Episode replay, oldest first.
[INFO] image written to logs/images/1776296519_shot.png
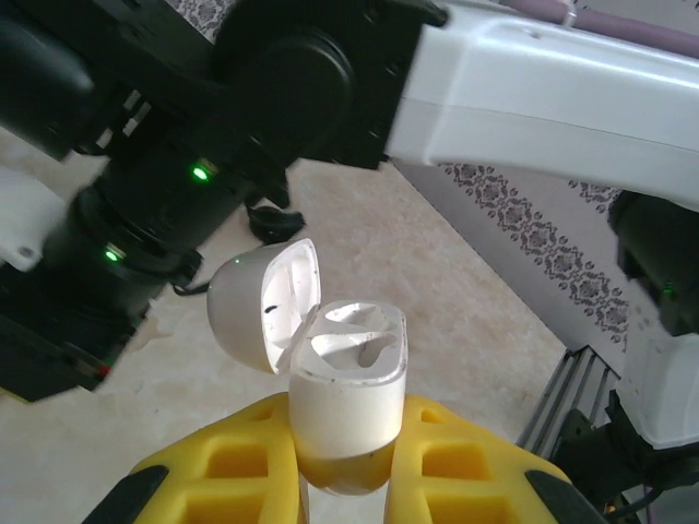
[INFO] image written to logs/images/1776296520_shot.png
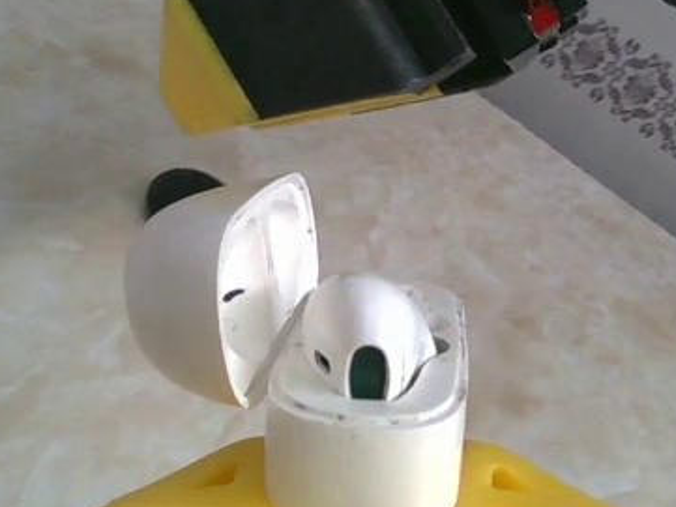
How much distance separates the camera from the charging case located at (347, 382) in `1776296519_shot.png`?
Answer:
2.6 inches.
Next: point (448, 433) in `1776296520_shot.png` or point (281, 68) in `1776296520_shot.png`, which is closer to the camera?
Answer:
Point (448, 433) in `1776296520_shot.png` is nearer the lens.
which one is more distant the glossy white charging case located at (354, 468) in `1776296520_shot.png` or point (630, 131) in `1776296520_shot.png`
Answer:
Point (630, 131) in `1776296520_shot.png`, I'd say.
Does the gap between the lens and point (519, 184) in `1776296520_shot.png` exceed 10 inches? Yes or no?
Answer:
Yes.
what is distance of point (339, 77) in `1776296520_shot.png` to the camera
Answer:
Estimated at 5.9 inches.
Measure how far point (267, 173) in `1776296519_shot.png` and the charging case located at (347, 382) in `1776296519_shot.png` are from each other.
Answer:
It's about 4.0 inches.
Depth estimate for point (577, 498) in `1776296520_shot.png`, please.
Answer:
Roughly 3.0 inches from the viewpoint.
